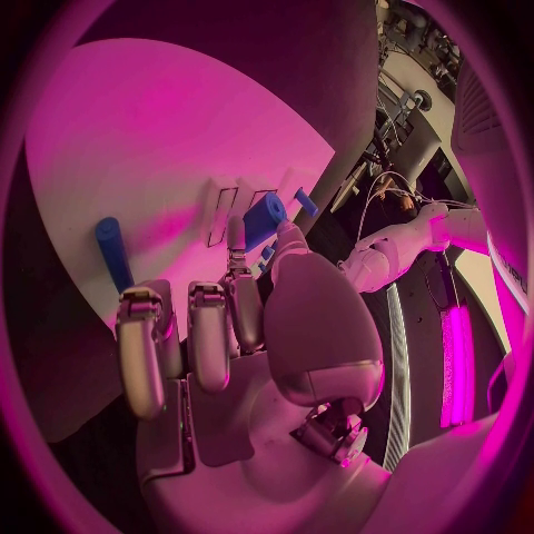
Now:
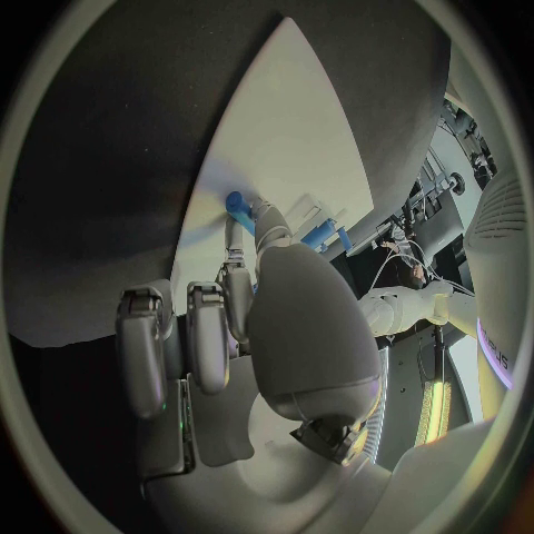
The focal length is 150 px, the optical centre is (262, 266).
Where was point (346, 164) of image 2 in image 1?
[247, 109]
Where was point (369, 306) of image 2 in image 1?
[358, 263]
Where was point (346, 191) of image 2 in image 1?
[277, 146]
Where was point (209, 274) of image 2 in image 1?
hidden
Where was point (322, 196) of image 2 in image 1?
[237, 169]
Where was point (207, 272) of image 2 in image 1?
hidden
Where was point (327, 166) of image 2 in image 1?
[212, 129]
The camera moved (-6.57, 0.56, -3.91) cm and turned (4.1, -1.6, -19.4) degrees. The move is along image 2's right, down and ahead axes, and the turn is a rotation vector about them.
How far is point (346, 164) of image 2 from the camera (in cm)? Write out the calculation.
Same point in image 1: (247, 109)
Lens distortion: too large to triangulate
Depth ≈ 12.6 cm
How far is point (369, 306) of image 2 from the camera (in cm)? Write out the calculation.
Same point in image 1: (358, 263)
Lens distortion: too large to triangulate
Depth ≈ 32.5 cm
